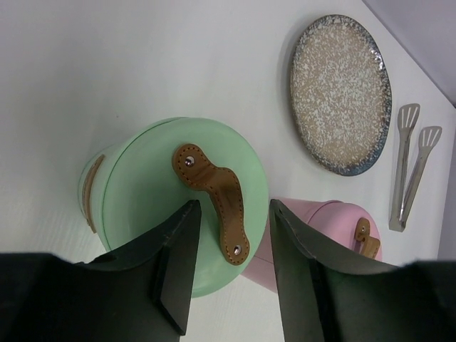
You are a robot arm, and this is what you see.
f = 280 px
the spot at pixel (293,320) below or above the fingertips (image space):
Below
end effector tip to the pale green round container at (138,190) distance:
5.2 centimeters
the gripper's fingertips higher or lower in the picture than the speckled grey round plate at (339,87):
Lower
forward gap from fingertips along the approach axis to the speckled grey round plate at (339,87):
34.1 centimeters
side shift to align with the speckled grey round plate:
Right: 18.2 centimeters
